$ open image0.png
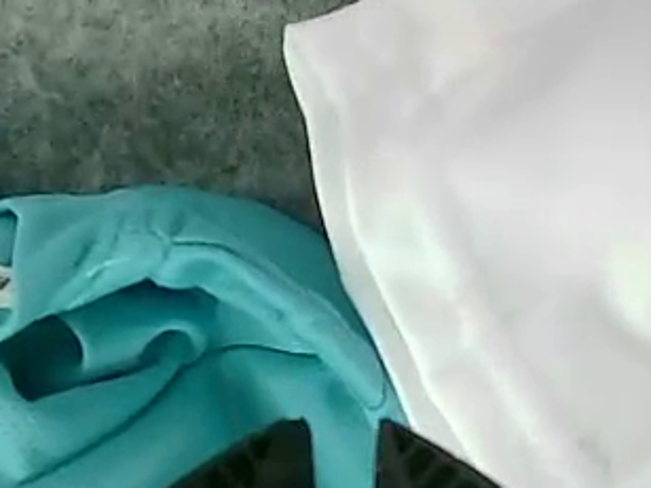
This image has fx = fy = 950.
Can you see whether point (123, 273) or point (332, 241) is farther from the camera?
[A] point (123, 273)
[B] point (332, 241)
[B] point (332, 241)
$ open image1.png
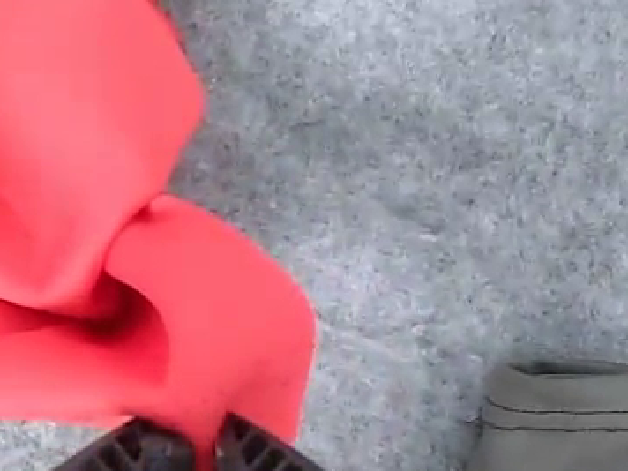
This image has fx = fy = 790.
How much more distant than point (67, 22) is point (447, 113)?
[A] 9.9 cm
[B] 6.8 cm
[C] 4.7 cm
[B] 6.8 cm
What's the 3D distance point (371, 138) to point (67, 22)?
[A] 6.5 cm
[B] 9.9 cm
[B] 9.9 cm
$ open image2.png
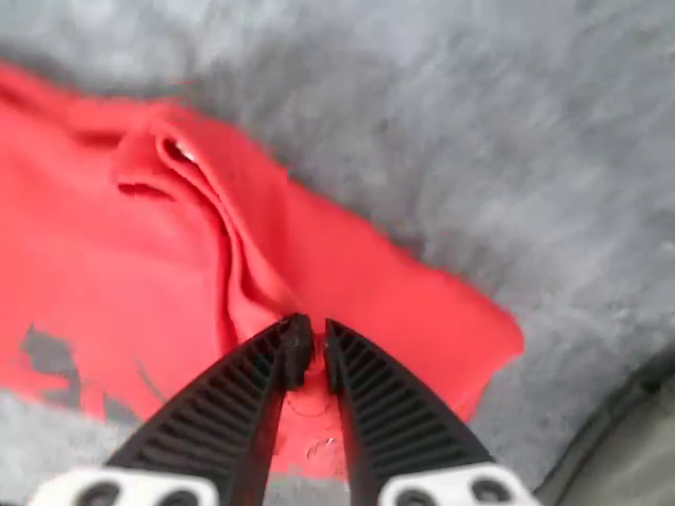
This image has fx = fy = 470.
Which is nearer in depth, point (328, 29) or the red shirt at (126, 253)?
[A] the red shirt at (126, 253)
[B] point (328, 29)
[B] point (328, 29)
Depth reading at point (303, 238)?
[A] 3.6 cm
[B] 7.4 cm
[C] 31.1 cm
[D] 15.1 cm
[D] 15.1 cm
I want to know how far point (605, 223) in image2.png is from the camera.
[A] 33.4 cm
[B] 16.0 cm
[B] 16.0 cm
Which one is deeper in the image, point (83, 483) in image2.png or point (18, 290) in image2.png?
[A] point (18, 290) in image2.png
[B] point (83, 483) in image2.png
[A] point (18, 290) in image2.png
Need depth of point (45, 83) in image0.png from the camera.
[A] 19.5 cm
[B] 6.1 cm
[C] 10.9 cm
[A] 19.5 cm
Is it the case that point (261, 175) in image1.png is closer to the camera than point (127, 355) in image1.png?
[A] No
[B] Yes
[A] No
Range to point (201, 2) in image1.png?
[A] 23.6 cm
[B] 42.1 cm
[A] 23.6 cm
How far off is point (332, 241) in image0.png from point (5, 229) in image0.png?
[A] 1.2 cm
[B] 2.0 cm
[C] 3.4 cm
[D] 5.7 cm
[D] 5.7 cm
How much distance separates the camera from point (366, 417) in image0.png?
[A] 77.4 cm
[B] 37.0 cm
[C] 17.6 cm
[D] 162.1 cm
[C] 17.6 cm
